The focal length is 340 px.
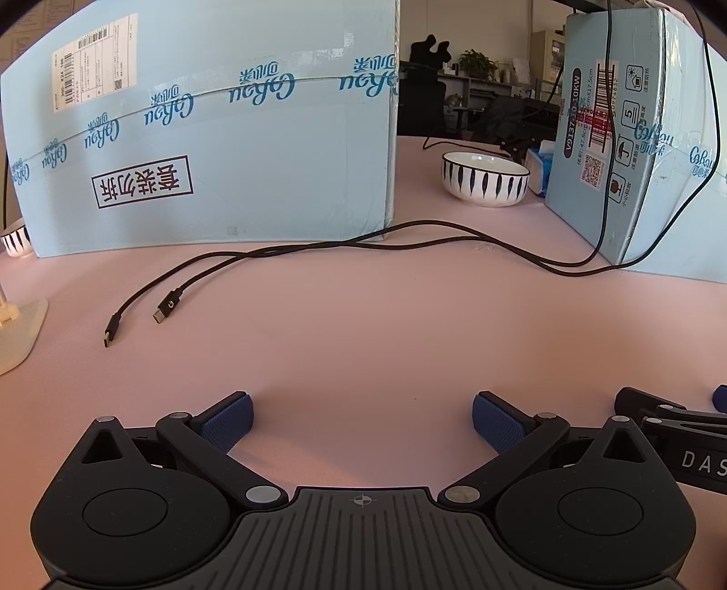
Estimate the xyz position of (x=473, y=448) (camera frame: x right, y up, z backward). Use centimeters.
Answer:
(4.7, -5.8, -13.4)

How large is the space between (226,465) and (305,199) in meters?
0.230

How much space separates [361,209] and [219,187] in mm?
122

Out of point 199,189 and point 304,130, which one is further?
point 199,189

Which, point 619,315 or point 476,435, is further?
point 619,315

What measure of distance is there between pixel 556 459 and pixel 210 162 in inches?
11.60

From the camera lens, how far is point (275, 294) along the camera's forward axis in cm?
22.2

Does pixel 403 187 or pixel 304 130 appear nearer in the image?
pixel 304 130

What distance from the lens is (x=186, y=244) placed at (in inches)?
11.31

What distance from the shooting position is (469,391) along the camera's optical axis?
0.523 feet

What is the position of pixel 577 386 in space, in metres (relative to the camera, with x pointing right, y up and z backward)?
(0.118, -0.040, -0.158)

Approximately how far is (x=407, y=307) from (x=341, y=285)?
4.9 cm

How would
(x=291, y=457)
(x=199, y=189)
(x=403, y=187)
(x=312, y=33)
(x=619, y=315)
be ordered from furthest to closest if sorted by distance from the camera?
(x=403, y=187) > (x=199, y=189) > (x=619, y=315) > (x=312, y=33) > (x=291, y=457)

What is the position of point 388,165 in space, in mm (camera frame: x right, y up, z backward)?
(18, 113, -240)

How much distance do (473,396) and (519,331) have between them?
6.4cm

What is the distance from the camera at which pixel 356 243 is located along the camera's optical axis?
0.271 meters

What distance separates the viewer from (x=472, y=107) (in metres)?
2.863

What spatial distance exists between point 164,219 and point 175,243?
0.027 metres

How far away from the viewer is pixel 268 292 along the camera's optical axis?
22.3 cm

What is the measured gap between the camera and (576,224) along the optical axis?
1.069 ft

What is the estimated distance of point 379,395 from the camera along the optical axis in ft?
0.519

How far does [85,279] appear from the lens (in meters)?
0.245

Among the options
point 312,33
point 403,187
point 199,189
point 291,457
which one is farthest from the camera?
point 403,187
